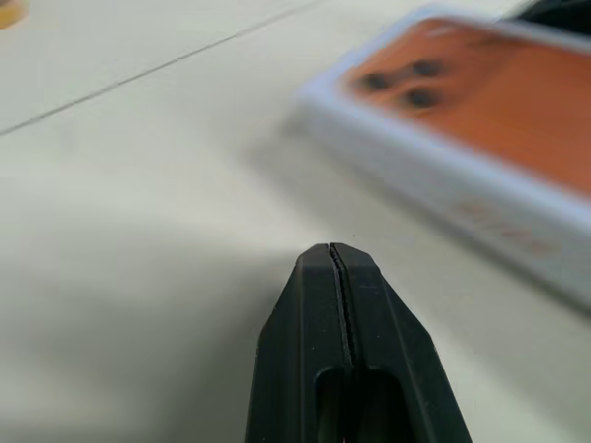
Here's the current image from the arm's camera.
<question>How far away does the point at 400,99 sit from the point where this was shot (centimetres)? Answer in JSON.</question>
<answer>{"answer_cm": 12.7}</answer>
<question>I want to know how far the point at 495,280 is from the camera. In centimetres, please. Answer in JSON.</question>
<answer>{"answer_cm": 11.5}</answer>
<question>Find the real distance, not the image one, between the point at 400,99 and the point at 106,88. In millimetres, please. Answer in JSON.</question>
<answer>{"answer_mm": 150}</answer>
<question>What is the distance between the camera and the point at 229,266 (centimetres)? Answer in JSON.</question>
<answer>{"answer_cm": 11.4}</answer>
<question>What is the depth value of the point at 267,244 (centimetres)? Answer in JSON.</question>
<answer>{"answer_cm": 12.2}</answer>
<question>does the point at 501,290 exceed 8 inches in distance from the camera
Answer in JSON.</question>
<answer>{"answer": false}</answer>
